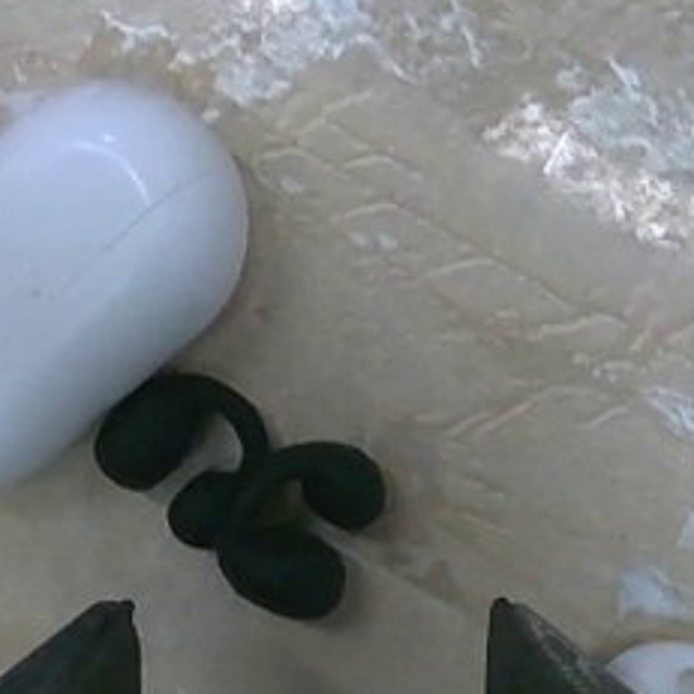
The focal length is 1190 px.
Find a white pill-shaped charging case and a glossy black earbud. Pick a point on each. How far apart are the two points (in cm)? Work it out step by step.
White pill-shaped charging case: pixel (52, 274), depth ~ 15.9 cm
Glossy black earbud: pixel (280, 566), depth ~ 17.5 cm
Offset across the image ~ 5.0 cm
Depth offset = 17.5 - 15.9 = 1.6 cm
Straight-line distance = sqrt(offset across the image**2 + depth offset**2) = sqrt(5.0**2 + 1.6**2) = 5.2 cm
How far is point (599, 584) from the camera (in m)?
0.179
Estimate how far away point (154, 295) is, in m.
0.160
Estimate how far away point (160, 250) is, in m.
0.158
